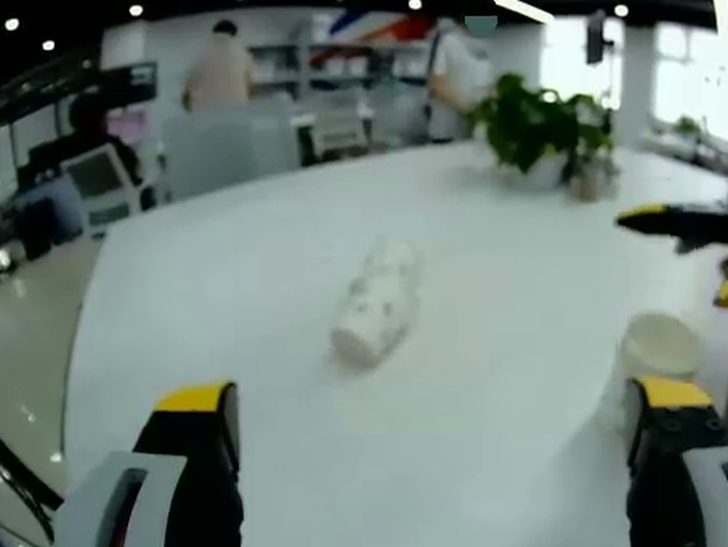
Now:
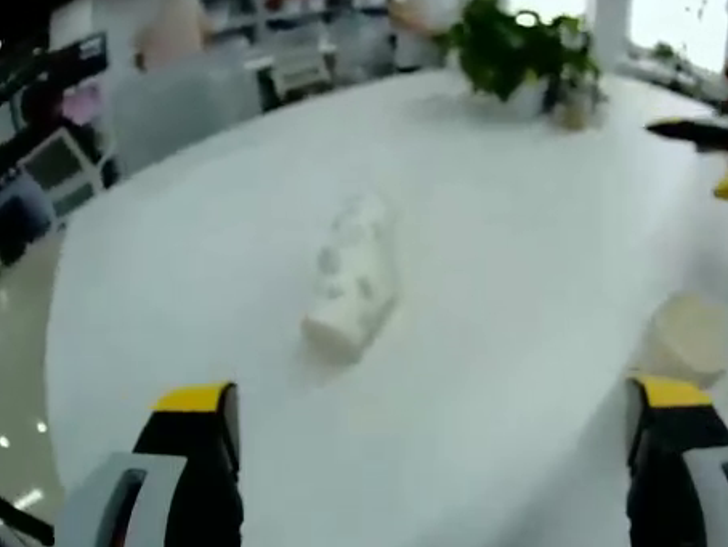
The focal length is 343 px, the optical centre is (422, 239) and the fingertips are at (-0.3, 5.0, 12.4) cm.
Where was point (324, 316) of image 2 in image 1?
[351, 326]
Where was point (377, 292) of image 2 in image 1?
[399, 315]
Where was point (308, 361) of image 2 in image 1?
[331, 364]
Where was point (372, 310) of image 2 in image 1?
[394, 328]
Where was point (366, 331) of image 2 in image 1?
[386, 345]
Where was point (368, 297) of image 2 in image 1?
[390, 316]
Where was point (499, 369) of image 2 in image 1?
[500, 388]
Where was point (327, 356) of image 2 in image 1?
[349, 361]
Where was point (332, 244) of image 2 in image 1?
[361, 276]
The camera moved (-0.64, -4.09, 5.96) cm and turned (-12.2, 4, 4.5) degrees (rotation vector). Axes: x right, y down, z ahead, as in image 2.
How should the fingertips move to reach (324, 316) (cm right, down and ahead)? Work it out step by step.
In image 1: (351, 326)
Lens distortion: small
With the camera's turn undone = (351, 326) rotated by (12.2, -4, -4.5) degrees = (332, 258)
Shift in y = 258 − 316 = -58 px
Pixels from centre = 258 − 239 = 19 px
Depth = (focal length × move down − pixels from centre × move ahead) / shift = (343 × (-4.09) − 19 × 5.96) / (-58) = (-1402.87 − 113.24) / (-58) = -1516.11 / (-58) = 26.1 cm
Right of the camera ≈ -7.8 cm
Down from the camera ≈ 6.1 cm
Offset = (right, down, depth) − fingertips = (-7.8, 6.1, 26.1) − (-0.3, 5.0, 12.4) = (-7.5, 1.1, 13.7) cm
Between the fingers? no
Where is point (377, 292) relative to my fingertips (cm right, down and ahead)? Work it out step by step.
In image 1: (399, 315)
Lens distortion: small
With the camera's turn undone = (399, 315) rotated by (12.2, -4, -4.5) degrees = (379, 244)
Shift in y = 244 − 292 = -48 px
Pixels from centre = 244 − 239 = 5 px
Depth = (focal length × move down − pixels from centre × move ahead) / shift = (343 × (-4.09) − 5 × 5.96) / (-48) = (-1402.87 − 29.8) / (-48) = -1432.67 / (-48) = 29.8 cm
Right of the camera = (x − centre x) × depth / focal length = (377 − 422) × 29.8 / 343 = -3.9 cm
Down from the camera = (y − centre y) × depth / focal length = (292 − 239) × 29.8 / 343 = 4.6 cm
Offset = (right, down, depth) − fingertips = (-3.9, 4.6, 29.8) − (-0.3, 5.0, 12.4) = (-3.6, -0.4, 17.4) cm
Between the fingers? no
